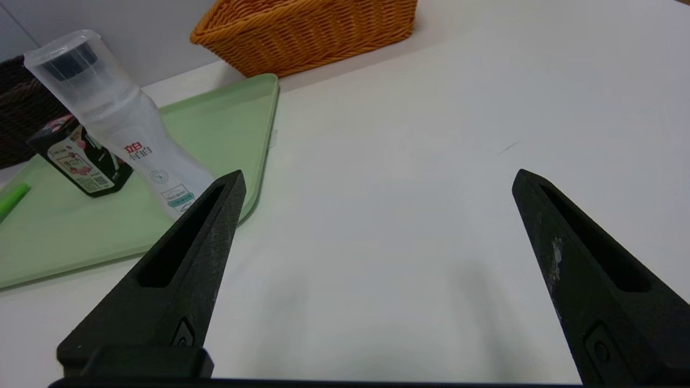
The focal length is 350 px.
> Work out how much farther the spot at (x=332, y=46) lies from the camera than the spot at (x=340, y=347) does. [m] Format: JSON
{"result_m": 0.234}
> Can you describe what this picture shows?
Two black gripper fingers reach over a white tabletop, with a green tray or board holding a white bottle, a small black box and a bright green object on the left, a brown woven basket at the top and part of a darker basket at the left edge.
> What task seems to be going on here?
It looks like a robot or hand-held gripper may be sorting or moving items on a table, though it isn't holding anything yet.
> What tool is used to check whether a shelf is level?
A spirit level
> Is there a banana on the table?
No, there is no banana in view.
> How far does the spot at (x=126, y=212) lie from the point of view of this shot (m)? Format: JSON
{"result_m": 0.335}
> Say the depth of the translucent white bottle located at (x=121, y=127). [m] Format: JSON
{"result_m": 0.207}
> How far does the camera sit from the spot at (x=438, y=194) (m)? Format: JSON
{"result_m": 0.235}
